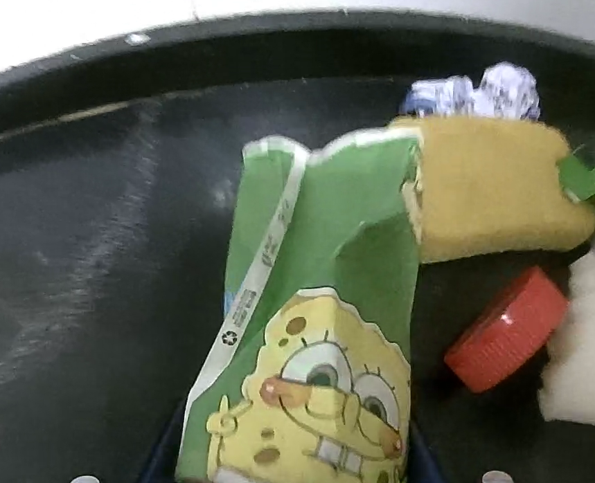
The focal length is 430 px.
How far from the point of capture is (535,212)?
0.165 m

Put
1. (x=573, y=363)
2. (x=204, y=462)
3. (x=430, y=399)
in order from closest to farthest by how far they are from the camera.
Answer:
(x=204, y=462) < (x=573, y=363) < (x=430, y=399)

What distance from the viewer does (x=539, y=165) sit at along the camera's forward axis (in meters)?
0.176

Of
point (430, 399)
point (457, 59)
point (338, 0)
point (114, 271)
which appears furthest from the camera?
point (457, 59)

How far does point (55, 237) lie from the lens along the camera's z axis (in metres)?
0.189

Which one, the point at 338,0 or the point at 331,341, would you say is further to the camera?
the point at 338,0

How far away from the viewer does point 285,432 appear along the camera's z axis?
0.083 metres

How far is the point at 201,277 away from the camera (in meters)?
0.179

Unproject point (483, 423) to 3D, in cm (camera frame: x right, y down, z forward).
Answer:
(7.8, 7.2, 15.1)

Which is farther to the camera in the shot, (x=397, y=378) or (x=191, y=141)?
(x=191, y=141)

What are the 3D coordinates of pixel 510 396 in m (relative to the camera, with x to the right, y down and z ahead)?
(0.092, 0.063, 0.156)

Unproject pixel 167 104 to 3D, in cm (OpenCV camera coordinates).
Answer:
(-7.4, -8.2, 23.0)

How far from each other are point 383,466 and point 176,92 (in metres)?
0.221

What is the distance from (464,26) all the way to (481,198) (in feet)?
0.404

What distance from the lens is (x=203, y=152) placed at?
0.212 metres

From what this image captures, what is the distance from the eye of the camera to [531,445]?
14.5 centimetres

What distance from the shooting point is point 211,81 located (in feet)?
0.756

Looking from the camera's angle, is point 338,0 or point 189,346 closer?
point 189,346

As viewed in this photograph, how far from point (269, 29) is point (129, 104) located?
0.092 m

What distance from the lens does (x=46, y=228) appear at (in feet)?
0.629

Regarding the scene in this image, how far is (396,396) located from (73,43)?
242 millimetres

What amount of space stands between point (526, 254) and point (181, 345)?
165 mm

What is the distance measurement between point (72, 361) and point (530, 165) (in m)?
0.225
